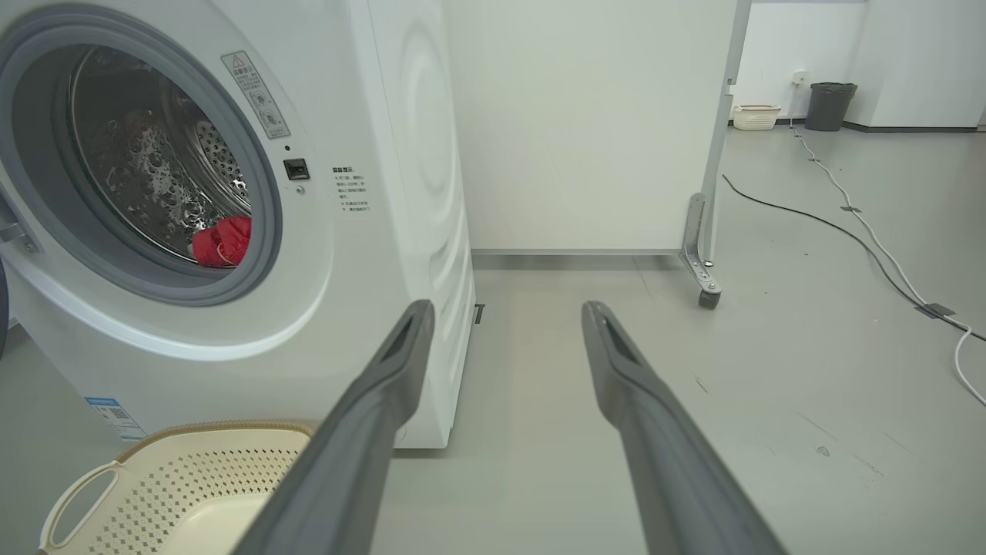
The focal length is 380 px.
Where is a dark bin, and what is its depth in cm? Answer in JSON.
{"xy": [831, 105], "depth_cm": 227.8}
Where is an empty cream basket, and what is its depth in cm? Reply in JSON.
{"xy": [177, 492], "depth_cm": 50.7}
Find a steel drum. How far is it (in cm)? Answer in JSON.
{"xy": [218, 163], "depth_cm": 67.5}
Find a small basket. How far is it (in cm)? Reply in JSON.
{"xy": [755, 116], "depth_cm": 248.7}
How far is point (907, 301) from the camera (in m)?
0.831
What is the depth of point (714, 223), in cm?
95.2
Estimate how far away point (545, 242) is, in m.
1.006
